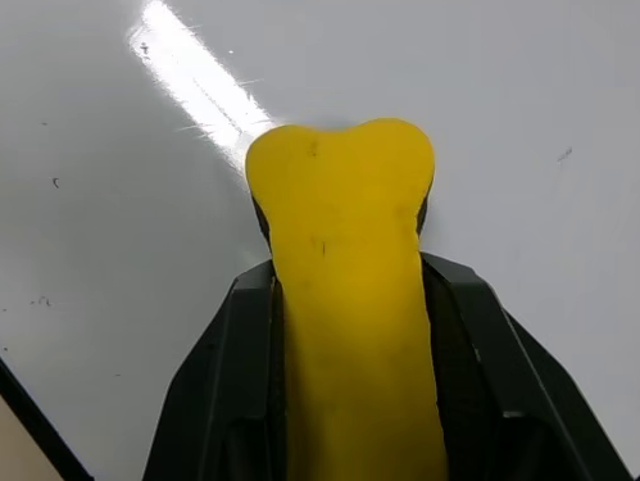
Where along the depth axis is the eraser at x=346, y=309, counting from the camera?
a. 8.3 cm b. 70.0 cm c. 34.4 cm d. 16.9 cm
a.
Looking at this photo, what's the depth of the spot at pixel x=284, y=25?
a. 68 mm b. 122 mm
b.
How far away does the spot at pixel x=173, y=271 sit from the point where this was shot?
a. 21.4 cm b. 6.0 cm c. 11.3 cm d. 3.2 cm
c.
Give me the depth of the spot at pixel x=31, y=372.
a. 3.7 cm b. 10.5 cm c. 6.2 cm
b.
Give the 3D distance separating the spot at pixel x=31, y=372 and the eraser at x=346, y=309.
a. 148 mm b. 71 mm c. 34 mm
b.
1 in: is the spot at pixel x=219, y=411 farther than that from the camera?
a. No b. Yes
b.
